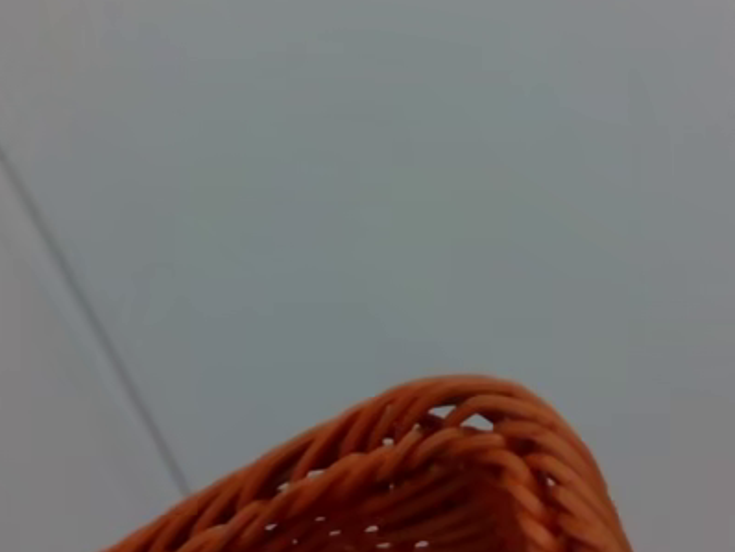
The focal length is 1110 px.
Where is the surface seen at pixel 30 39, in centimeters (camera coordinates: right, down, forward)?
(-15.8, -11.1, 52.9)

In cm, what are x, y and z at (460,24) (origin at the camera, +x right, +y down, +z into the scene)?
(4.2, -11.3, 49.8)

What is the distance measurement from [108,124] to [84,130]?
1.4 cm

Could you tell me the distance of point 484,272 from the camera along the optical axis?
1.572 ft

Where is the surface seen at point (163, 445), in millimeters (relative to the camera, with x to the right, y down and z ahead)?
(-90, 75, 497)

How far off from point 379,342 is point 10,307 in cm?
17.3

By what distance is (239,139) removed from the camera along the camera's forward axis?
0.503 m

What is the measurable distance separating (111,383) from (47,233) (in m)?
0.077

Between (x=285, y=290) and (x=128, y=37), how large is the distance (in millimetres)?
140

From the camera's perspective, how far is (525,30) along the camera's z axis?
50.2 centimetres

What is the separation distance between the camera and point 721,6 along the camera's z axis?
481 mm

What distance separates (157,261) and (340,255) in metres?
0.085

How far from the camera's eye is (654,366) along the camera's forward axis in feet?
1.511

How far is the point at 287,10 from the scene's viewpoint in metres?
0.508

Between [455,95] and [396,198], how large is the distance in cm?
5.4

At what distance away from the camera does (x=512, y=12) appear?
0.504 metres

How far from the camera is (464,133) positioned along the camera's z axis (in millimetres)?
492

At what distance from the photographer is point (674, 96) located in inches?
19.26
